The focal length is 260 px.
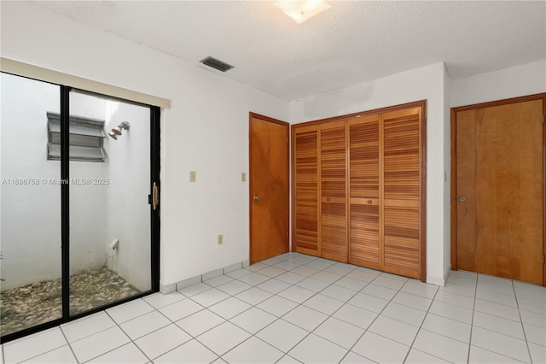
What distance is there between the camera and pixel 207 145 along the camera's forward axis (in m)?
3.10

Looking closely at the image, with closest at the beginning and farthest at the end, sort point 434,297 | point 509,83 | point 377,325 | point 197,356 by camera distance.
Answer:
point 197,356 < point 377,325 < point 434,297 < point 509,83

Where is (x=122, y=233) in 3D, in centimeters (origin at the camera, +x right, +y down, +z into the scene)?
(-156, 53, 265)

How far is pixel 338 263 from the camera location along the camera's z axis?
374 centimetres

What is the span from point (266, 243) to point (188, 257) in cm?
132

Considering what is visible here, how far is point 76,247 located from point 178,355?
4.53ft

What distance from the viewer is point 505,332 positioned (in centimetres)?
203

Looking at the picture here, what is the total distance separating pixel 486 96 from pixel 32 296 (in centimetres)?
531

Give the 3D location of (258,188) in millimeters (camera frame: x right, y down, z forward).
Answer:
(-209, 95, 3801)

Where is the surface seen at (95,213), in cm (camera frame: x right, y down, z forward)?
(-167, 29, 240)

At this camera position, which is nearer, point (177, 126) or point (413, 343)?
point (413, 343)

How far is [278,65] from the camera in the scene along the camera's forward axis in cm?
300

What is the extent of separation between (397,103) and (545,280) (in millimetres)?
2637

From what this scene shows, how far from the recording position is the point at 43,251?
7.04 feet

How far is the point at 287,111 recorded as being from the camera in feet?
14.3

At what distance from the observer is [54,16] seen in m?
2.04

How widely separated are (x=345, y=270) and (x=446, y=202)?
1.51m

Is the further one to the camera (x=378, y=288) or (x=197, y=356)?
(x=378, y=288)

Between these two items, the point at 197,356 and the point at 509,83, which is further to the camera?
the point at 509,83

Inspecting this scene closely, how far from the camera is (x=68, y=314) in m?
2.17

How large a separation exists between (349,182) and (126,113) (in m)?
2.90

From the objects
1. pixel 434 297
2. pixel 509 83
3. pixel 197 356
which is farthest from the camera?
pixel 509 83

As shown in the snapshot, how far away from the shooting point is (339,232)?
12.5 feet
